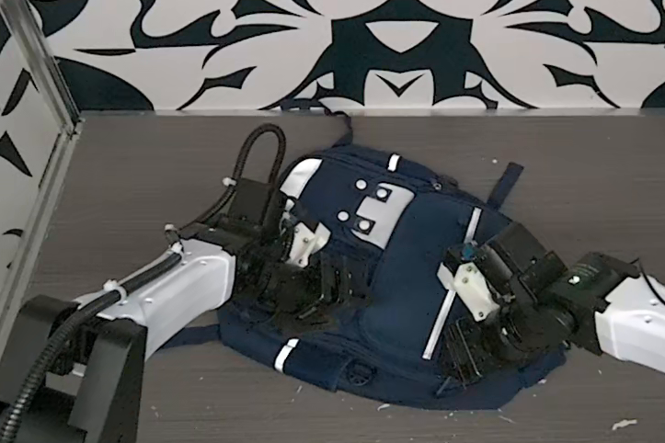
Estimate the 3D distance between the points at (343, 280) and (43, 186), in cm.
67.7
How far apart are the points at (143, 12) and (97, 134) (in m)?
0.258
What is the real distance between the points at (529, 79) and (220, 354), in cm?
71.2
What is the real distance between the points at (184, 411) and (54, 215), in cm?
42.9
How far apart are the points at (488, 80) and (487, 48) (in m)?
0.072
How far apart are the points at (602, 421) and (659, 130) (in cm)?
58.0
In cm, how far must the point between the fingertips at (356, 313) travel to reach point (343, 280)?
9.2
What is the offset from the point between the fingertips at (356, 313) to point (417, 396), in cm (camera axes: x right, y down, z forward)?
7.6, 9.8, -2.7
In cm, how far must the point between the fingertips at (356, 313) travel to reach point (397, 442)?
16.8
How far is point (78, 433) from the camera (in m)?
0.470
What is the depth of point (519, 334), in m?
0.710
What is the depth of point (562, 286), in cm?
62.4
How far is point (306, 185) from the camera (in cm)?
103.1
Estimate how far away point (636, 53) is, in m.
1.187
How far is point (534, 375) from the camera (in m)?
0.881
